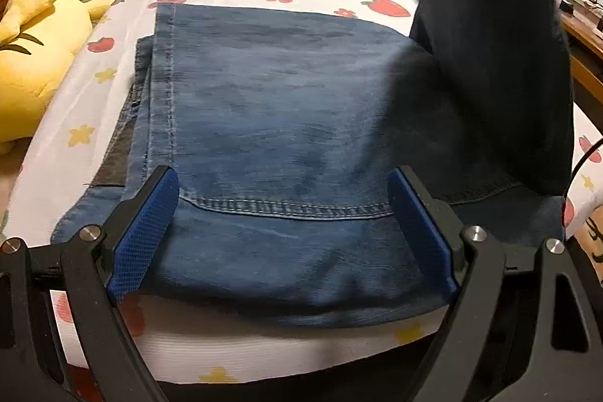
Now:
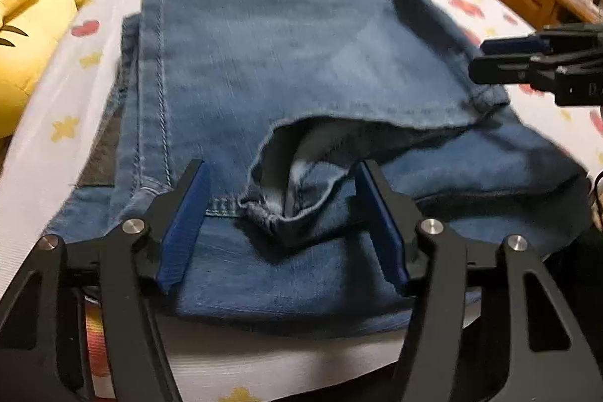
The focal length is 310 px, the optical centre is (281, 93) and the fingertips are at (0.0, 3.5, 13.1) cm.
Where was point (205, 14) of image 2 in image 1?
[211, 42]
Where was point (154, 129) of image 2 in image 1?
[162, 140]
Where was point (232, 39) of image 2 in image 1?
[234, 65]
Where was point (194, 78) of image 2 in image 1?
[199, 98]
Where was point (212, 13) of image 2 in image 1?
[218, 41]
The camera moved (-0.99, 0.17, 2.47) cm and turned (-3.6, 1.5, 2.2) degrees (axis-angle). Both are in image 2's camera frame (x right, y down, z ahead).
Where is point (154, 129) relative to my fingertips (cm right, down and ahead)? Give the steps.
Same point in image 1: (162, 140)
Lens distortion: small
Without the rotation = (162, 140) rotated by (3.6, -1.5, -2.2) degrees = (155, 125)
Parallax in y = 125 - 129 = -4 px, too small to triangulate
Estimated depth: about 14.6 cm
Right of the camera: about -6.4 cm
Down from the camera: about 1.8 cm
From the fingertips = (right, down, depth) - fingertips = (-6.4, 1.8, 14.6) - (0.0, 3.5, 13.1) = (-6.4, -1.7, 1.5) cm
Between the fingers? no
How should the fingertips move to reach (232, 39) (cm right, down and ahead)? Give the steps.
Same point in image 1: (234, 65)
Lens distortion: small
Without the rotation = (234, 65) rotated by (3.6, -1.5, -2.2) degrees = (224, 47)
Parallax in x = 224 - 232 = -8 px, too small to triangulate
Estimated depth: about 19.8 cm
Right of the camera = (x - centre x) * depth / focal length = (232 - 281) * 19.8 / 310 = -3.1 cm
Down from the camera = (y - centre y) * depth / focal length = (39 - 93) * 19.8 / 310 = -3.4 cm
From the fingertips = (right, down, depth) - fingertips = (-3.1, -3.4, 19.8) - (0.0, 3.5, 13.1) = (-3.1, -6.9, 6.7) cm
Between the fingers? no
